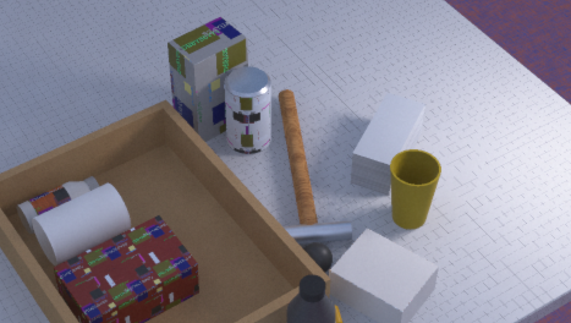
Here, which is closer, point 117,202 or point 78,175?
point 117,202

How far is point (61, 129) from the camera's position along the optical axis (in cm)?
162.2

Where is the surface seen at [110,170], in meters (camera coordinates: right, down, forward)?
(-0.254, 0.013, 1.559)

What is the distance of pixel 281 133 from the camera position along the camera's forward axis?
63.74 inches

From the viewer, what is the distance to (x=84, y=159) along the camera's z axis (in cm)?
151.6

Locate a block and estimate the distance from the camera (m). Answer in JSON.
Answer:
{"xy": [385, 141], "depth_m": 1.522}

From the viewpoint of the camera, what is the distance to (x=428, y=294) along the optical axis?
55.16 inches

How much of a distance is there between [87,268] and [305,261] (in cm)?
27.4

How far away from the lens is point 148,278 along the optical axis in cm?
134.2

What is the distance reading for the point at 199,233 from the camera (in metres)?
1.478

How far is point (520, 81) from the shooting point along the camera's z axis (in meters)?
1.707

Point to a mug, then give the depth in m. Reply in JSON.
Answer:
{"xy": [81, 224], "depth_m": 1.388}

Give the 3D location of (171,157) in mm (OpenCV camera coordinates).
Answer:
(-168, -6, 1579)

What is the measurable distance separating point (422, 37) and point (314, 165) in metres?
0.351

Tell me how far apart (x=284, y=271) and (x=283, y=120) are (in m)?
0.288

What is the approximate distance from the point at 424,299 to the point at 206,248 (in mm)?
302

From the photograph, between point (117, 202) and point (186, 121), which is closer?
point (117, 202)

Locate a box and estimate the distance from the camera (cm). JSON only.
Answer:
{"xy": [204, 74], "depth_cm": 151.1}

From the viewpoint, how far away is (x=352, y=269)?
137.7cm
